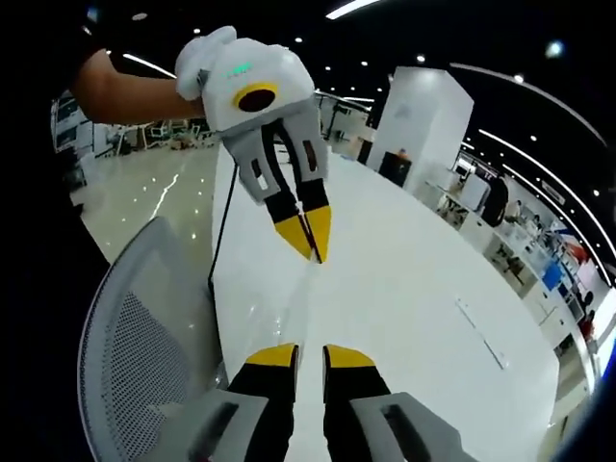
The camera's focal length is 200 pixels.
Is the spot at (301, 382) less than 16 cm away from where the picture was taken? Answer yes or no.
no

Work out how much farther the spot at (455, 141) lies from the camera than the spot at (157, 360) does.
It's 198.1 cm farther away.

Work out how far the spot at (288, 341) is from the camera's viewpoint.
Its depth is about 29.3 cm.

